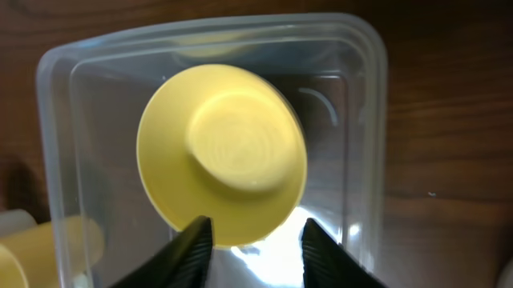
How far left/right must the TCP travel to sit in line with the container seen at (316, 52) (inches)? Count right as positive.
1.7
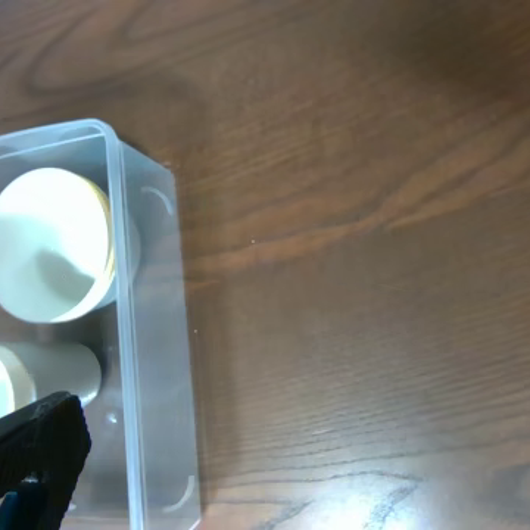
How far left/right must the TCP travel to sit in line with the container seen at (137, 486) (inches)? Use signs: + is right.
-4.2
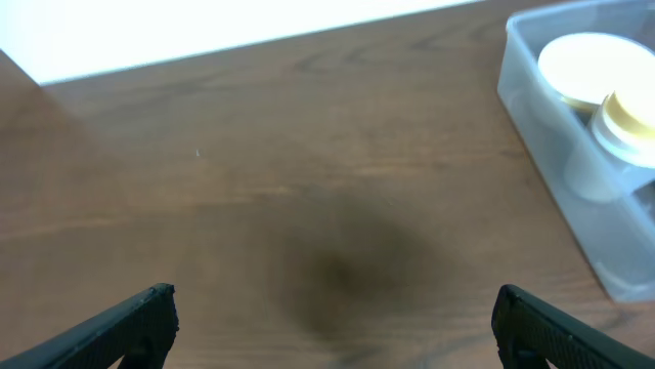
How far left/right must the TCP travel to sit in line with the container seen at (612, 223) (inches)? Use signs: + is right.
8.6
